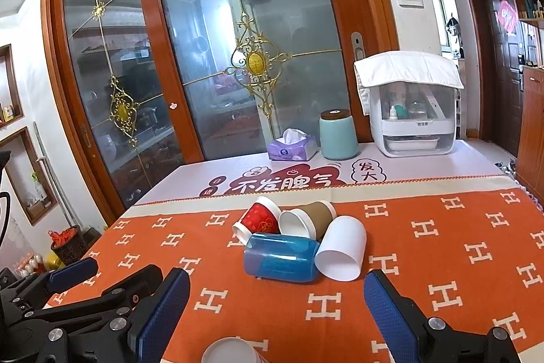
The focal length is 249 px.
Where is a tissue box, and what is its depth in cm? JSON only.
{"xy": [292, 147], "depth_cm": 95.0}
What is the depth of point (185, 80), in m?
1.075
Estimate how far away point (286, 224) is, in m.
0.523
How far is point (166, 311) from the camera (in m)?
0.093
